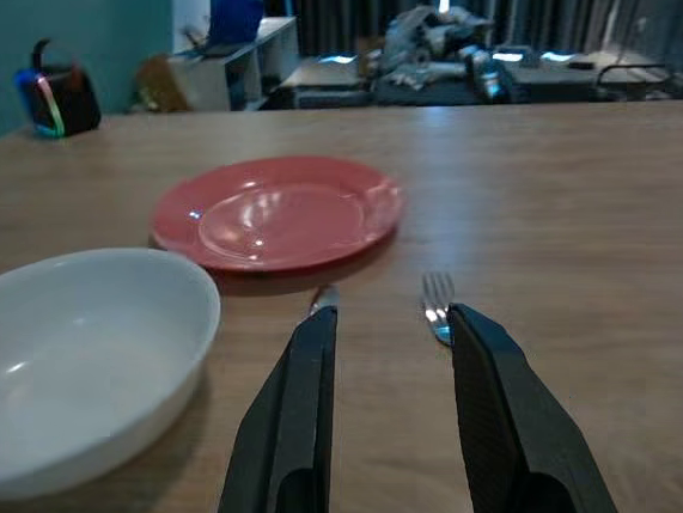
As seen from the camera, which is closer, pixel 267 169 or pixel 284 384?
pixel 284 384

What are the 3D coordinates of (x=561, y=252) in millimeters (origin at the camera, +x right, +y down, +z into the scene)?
(155, -3, 344)

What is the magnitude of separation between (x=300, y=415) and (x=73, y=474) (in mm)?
148

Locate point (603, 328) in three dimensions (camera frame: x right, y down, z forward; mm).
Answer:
(147, 40, 274)

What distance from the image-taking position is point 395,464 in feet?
0.659

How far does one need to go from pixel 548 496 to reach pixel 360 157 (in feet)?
1.604

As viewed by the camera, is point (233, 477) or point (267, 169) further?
point (267, 169)

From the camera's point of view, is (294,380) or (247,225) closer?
(294,380)

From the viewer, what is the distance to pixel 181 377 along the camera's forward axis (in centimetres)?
19.7

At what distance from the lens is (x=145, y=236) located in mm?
387

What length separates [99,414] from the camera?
0.230 meters

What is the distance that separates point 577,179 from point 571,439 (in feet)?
1.446

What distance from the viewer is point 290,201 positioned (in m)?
0.434

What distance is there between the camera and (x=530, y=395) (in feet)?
0.251

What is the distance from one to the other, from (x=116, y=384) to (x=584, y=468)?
23.3cm

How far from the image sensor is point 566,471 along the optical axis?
0.216ft

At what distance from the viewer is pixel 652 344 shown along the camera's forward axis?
262mm

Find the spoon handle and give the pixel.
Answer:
[322, 298]
